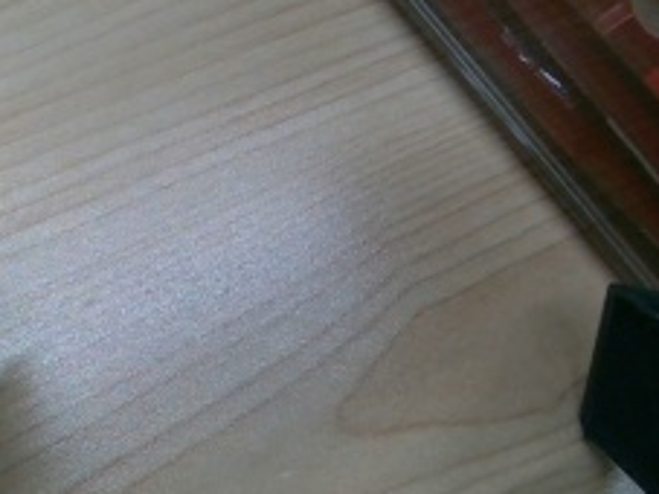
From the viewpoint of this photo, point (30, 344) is 11.8 cm away.
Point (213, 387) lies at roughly 12.3 cm from the camera.
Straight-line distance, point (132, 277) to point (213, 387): 2.9 cm.
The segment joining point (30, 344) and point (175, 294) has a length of 3.1 cm.
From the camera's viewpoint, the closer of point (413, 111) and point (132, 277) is point (132, 277).
